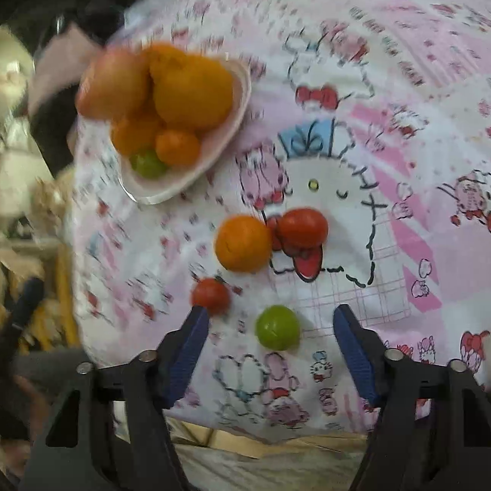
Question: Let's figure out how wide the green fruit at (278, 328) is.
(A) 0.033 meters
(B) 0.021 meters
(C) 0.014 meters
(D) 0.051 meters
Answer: A

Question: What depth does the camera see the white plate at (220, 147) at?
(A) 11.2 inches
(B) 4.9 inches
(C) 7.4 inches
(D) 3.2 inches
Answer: C

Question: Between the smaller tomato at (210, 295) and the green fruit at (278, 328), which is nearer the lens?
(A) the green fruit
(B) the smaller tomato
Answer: A

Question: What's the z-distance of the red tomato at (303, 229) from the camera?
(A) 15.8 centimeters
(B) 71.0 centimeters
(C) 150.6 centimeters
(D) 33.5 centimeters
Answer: A

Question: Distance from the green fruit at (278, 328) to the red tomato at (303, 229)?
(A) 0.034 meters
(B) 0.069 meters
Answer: B

